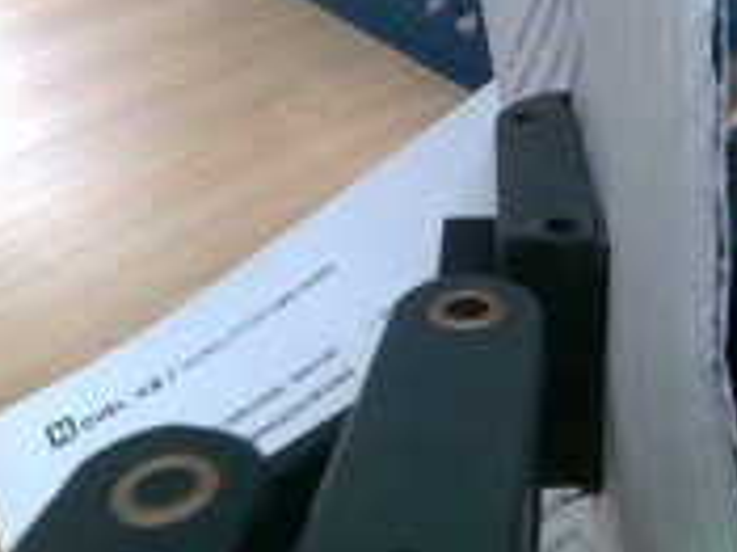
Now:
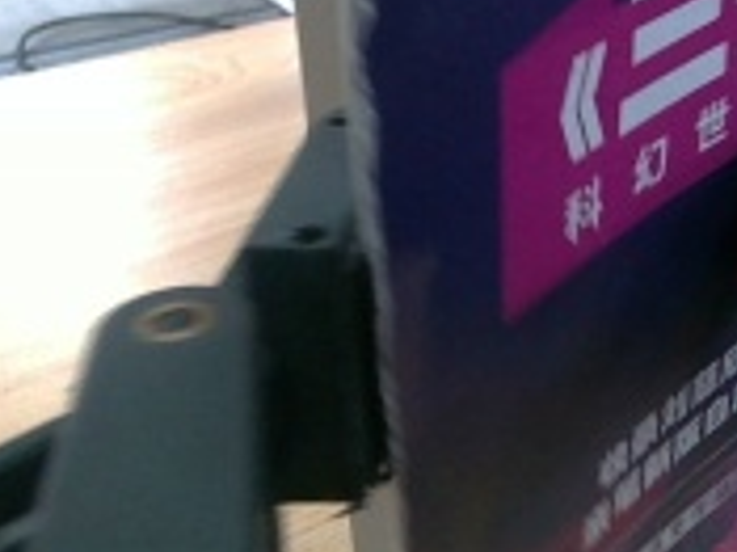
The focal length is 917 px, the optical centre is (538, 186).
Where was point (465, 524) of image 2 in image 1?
moved
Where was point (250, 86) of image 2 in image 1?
out of view
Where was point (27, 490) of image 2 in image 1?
on the gripper
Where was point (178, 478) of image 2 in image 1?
on the gripper
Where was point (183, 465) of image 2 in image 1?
on the gripper
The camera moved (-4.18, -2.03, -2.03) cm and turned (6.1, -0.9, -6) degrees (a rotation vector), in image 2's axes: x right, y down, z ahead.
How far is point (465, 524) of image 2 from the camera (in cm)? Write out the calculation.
In image 1: it moved, so can't triangulate
Estimated depth ≈ 9.6 cm
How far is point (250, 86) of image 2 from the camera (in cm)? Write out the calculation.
In image 1: out of view, so can't triangulate
Estimated depth ≈ 45.7 cm
